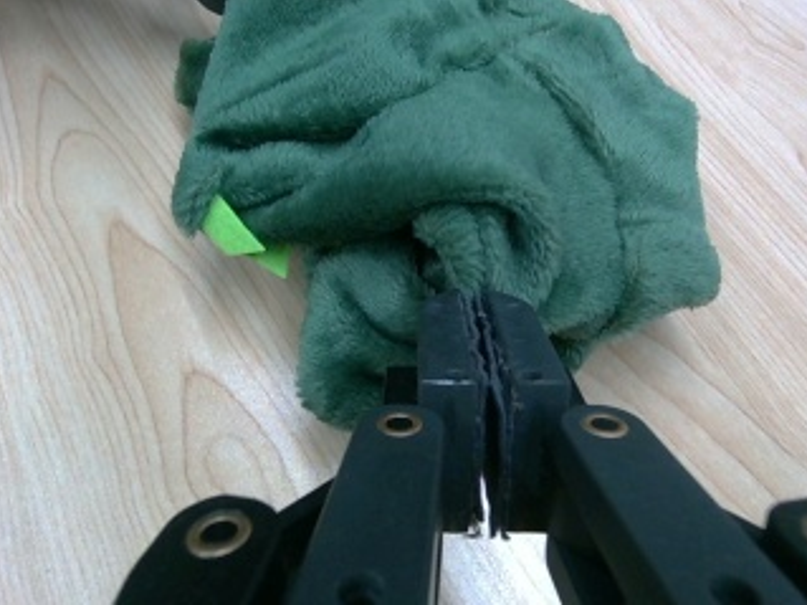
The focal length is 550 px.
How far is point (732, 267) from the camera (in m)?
0.18
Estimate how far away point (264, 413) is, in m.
0.14
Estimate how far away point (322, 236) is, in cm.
12.7
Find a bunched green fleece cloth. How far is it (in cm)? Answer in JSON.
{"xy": [459, 137], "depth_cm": 11.5}
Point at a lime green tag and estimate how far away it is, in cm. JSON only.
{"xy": [234, 231], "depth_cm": 12.8}
